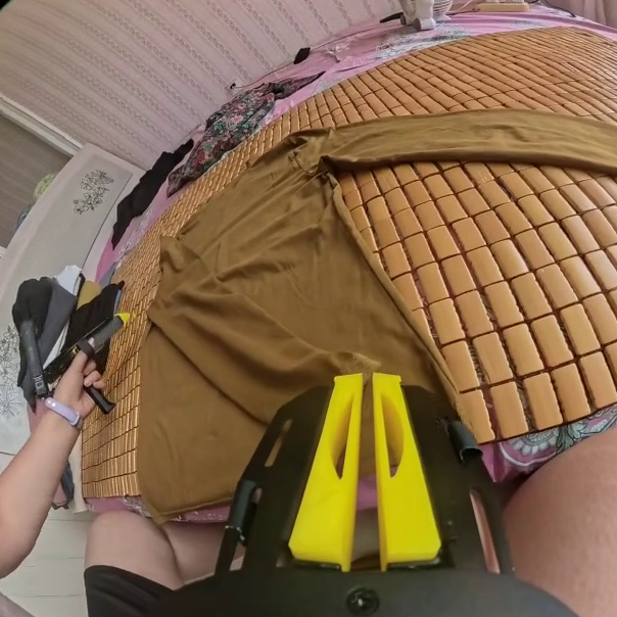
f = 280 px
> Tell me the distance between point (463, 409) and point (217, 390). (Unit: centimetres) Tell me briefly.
~30.1 cm
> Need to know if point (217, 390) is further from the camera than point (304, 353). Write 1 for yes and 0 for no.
1
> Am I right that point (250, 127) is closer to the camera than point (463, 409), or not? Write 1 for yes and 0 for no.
0
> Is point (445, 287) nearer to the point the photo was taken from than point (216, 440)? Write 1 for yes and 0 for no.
1
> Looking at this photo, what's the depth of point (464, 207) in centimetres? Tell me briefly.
The depth is 27.8 cm.
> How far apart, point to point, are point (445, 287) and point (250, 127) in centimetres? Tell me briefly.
88.1 cm
